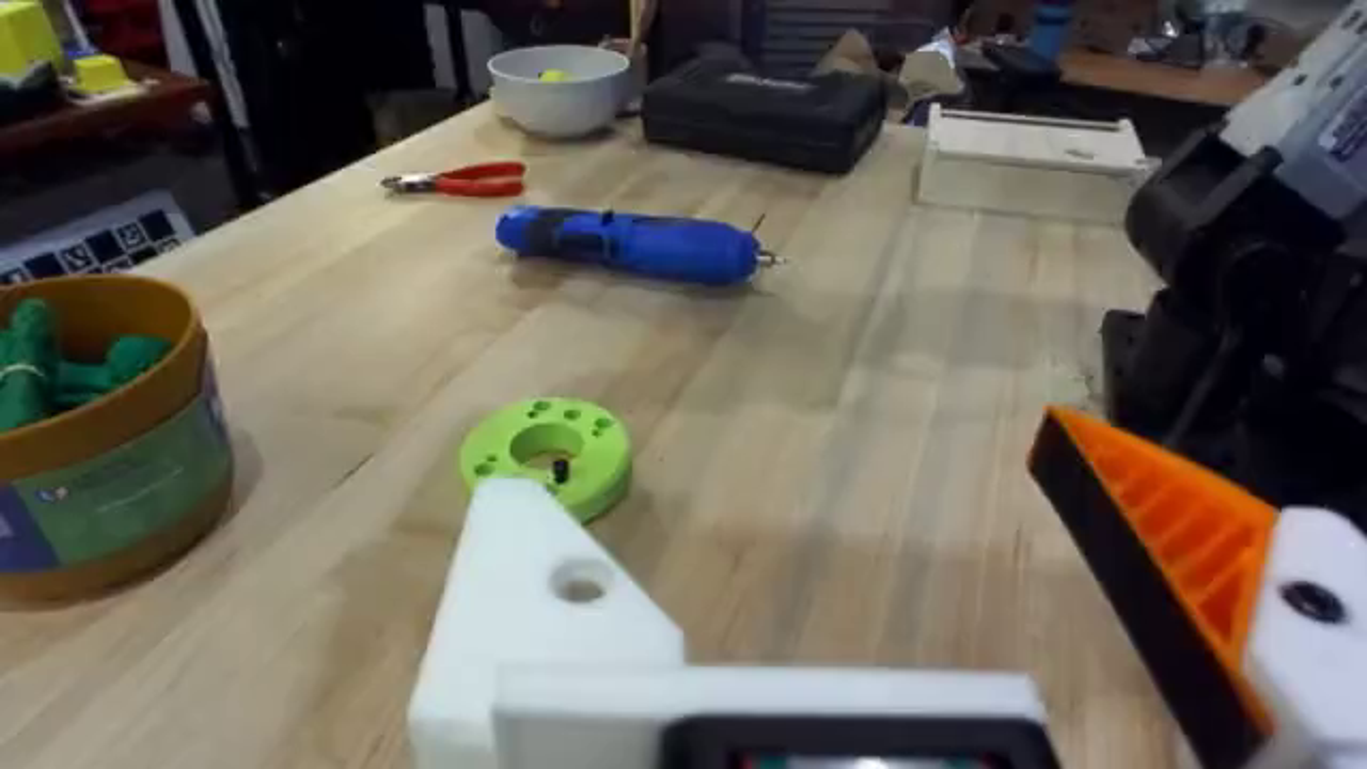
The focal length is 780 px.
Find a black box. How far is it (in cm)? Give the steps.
Location: (804, 124)
Edges: (643, 101), (879, 127)
Size in pixels = sqrt((879 - 643)^2 + (127 - 101)^2) = 237 px
Real size: about 24.9 cm
Distance = focal length * real size / size in pixels = 780 * 24.9 / 237 = 81.9 cm
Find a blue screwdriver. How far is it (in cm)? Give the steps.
Location: (705, 253)
Edges: (496, 226), (780, 262)
Size in pixels = sqrt((780 - 496)^2 + (262 - 226)^2) = 286 px
Real size: about 22.5 cm
Distance = focal length * real size / size in pixels = 780 * 22.5 / 286 = 61.4 cm
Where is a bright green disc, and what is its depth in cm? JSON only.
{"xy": [543, 430], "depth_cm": 42.1}
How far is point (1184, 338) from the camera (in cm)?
40.8
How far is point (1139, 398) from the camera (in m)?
0.45
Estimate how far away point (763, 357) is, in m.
0.51
